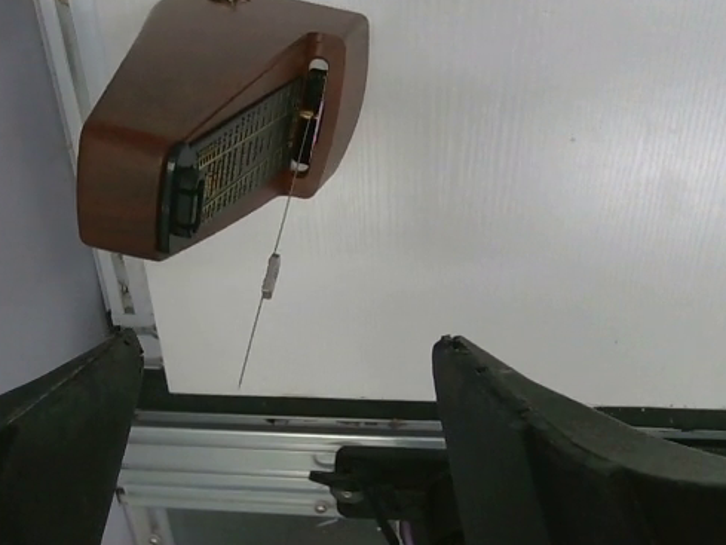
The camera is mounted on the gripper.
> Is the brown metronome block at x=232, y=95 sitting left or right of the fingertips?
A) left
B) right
A)
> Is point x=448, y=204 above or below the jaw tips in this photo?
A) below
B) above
B)
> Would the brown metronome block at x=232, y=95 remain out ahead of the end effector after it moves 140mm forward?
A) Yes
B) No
B)
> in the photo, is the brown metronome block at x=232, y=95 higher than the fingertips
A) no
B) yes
B)
